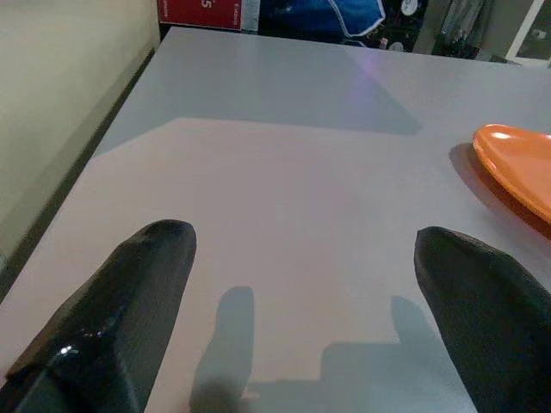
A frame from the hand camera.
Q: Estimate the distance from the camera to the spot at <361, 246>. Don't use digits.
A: two hundred five millimetres
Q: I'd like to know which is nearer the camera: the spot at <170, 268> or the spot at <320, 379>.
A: the spot at <170, 268>
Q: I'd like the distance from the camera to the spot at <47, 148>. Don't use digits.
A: two hundred seventy-three millimetres
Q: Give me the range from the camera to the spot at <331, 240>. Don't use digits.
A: two hundred six millimetres
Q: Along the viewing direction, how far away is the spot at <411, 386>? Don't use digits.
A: one hundred forty-one millimetres
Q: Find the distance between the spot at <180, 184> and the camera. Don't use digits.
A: two hundred thirty-six millimetres
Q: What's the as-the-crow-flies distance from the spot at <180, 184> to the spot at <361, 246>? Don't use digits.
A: one hundred twenty-four millimetres
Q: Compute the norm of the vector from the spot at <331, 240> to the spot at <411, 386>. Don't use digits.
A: eighty-seven millimetres
